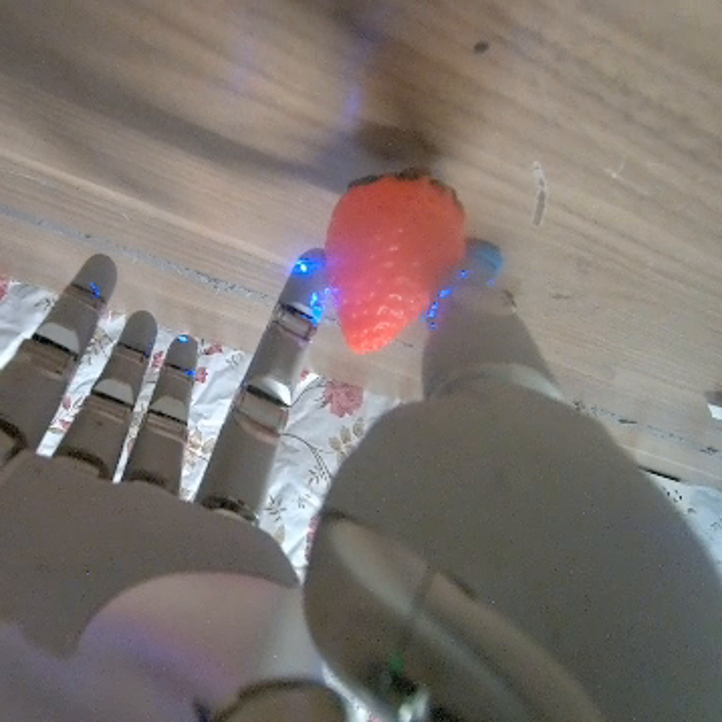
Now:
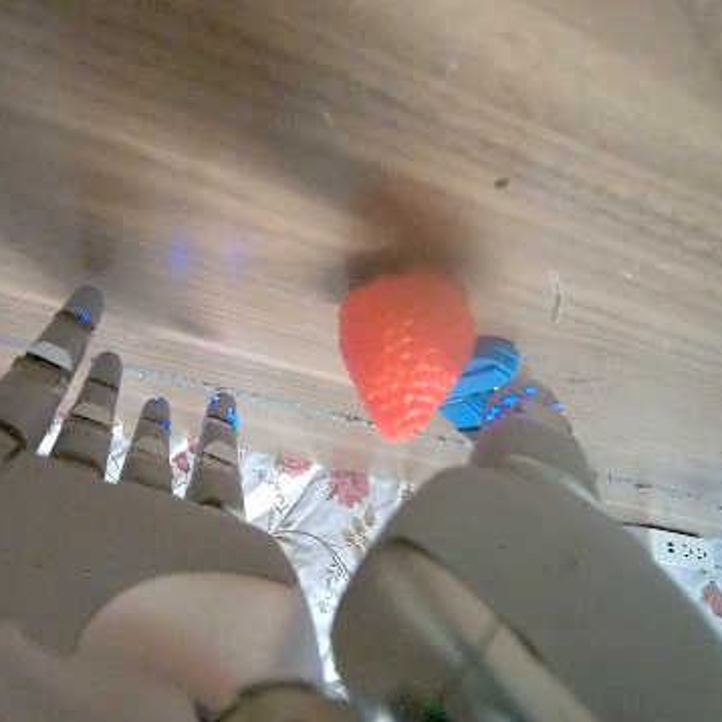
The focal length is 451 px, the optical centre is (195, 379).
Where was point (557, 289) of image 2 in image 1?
[541, 186]
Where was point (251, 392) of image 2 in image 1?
[243, 286]
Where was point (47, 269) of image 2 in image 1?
[35, 126]
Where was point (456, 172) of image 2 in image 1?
[435, 31]
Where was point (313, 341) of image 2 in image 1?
[297, 230]
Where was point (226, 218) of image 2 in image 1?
[205, 75]
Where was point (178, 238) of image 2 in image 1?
[158, 97]
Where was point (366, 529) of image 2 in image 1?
[352, 438]
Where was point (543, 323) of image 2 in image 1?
[527, 226]
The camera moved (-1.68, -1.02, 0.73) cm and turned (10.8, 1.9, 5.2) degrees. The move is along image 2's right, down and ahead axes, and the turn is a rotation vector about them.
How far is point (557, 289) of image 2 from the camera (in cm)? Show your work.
Match in image 1: (541, 186)
Lens distortion: small, but non-square pixels can throw off triangulation
Depth by eye ≈ 13.9 cm
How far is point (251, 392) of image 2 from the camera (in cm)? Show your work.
Match in image 1: (243, 286)
Lens distortion: small, but non-square pixels can throw off triangulation
Depth by eye ≈ 31.0 cm
